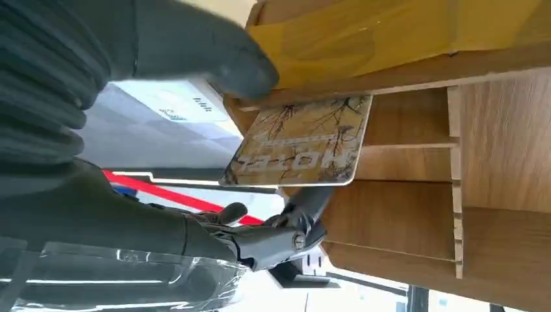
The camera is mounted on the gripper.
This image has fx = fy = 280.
camera-nearest of the surface at 151,91 and the hotel key card at pixel 299,142	The hotel key card at pixel 299,142
camera-nearest of the wooden compartment tray at pixel 402,215 and the surface at 314,82	The surface at 314,82
camera-nearest of the surface at 490,210 and the surface at 358,13	The surface at 358,13
